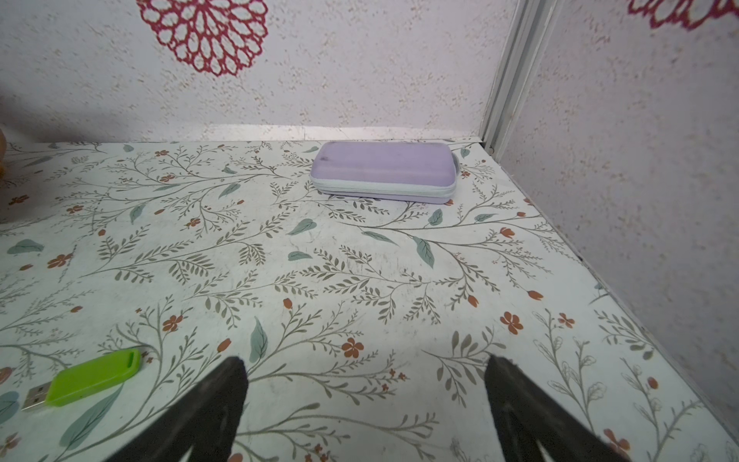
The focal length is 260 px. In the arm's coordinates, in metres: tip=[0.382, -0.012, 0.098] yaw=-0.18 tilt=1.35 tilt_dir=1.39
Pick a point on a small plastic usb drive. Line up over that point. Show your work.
Small plastic usb drive: at (106, 371)
Going straight down, the gripper lands at: (365, 445)
Offset right in the picture ≈ -0.170 m
Offset up in the picture ≈ 0.031 m
Picture right, in the arm's axes = (cos(yaw), sin(yaw)) = (cos(-0.18), sin(-0.18)) = (0.984, -0.179)
Picture up, in the arm's axes = (-sin(yaw), cos(yaw)) = (0.179, 0.984)
Move = offset right · picture right + offset up · picture up = -0.170 · (0.984, -0.179) + 0.031 · (0.179, 0.984) = (-0.162, 0.061) m
New position = tip + move = (0.382, -0.012) + (-0.162, 0.061) = (0.220, 0.049) m
Distance to move = √((-0.162)² + 0.061²) = 0.173 m
Lined up already (within 0.02 m)? 0.173 ≥ 0.02, so no
